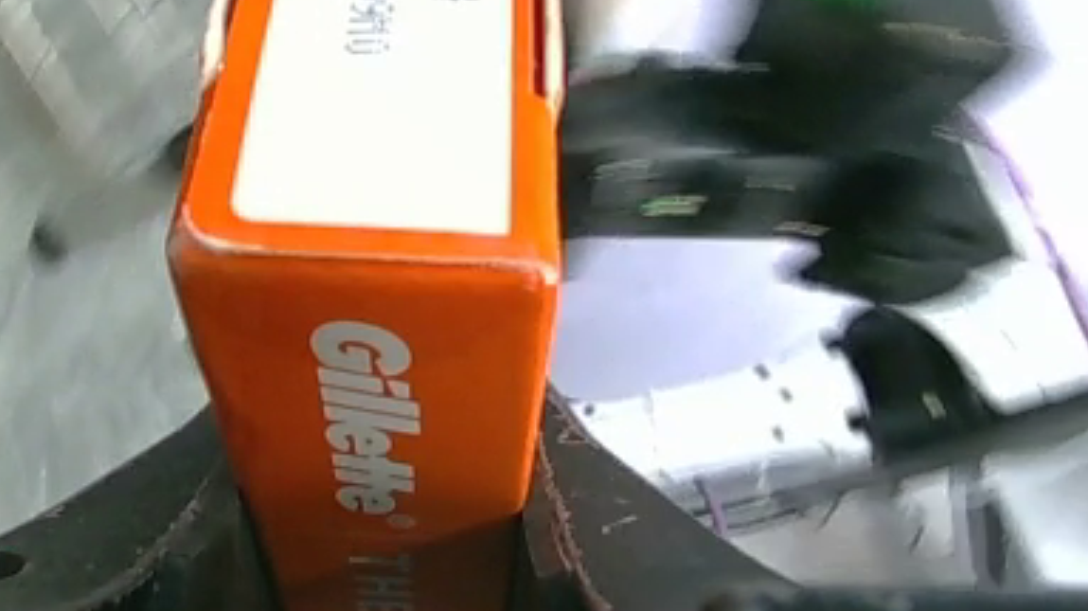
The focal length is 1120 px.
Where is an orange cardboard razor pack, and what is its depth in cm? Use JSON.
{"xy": [362, 228], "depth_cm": 7.0}
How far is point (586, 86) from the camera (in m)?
0.286
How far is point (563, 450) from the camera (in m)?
0.102
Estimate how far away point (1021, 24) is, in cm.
30.8
